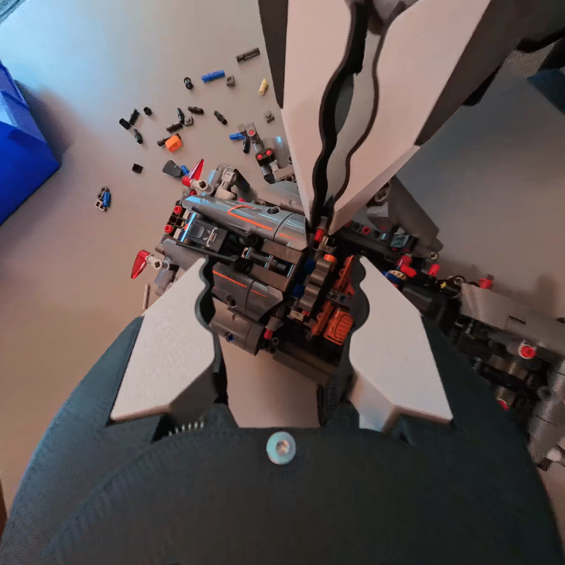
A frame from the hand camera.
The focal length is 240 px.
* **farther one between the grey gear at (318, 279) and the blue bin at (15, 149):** the blue bin
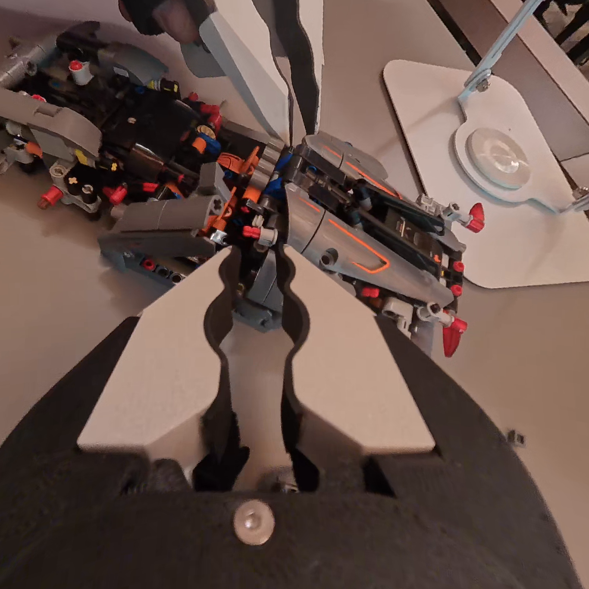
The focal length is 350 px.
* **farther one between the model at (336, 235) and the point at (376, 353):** the model at (336, 235)
